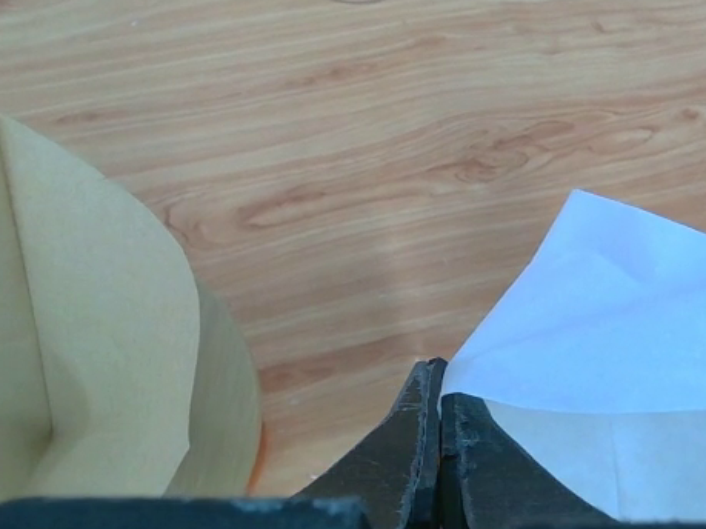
Input: what depth is the spot at pixel (692, 331) at
[millimeters] Digits only.
Output: 131
Input: What's the distance from my viewpoint to the spot at pixel (643, 337)? [millimeters] Digits only.
Output: 134
Input: I'm checking: the spot at pixel (369, 269) further than 600 millimetres from the camera?
Output: no
Input: How far away from the viewer does the spot at pixel (182, 11) sit? [millimeters] Digits only.
Output: 436
Input: How far off is the spot at pixel (91, 325) from whoever took this picture? [millimeters] Digits only.
Output: 184
